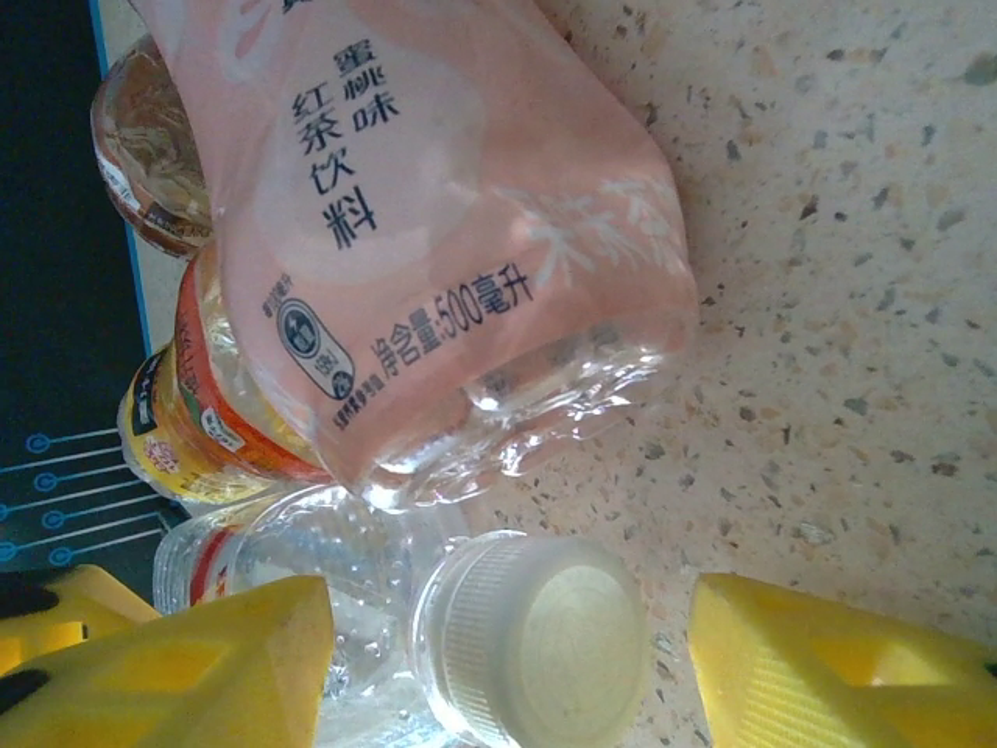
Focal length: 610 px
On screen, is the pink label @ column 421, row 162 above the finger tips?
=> Yes.
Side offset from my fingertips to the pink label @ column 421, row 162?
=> For the pink label @ column 421, row 162: 1.0 cm left.
